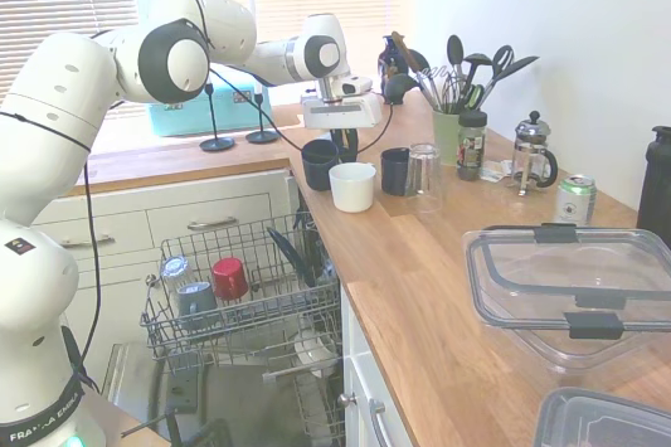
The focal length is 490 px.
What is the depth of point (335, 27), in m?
1.042
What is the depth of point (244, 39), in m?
0.801
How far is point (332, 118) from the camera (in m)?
1.130
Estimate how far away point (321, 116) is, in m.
1.147
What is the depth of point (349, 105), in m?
1.091
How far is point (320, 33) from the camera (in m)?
1.007
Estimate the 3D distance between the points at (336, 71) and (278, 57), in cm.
13.5
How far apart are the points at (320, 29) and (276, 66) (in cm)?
11.8
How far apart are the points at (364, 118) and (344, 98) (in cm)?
6.2
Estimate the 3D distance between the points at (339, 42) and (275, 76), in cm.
15.8
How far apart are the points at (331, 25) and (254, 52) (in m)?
0.173
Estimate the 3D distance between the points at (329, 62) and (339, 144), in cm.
22.4
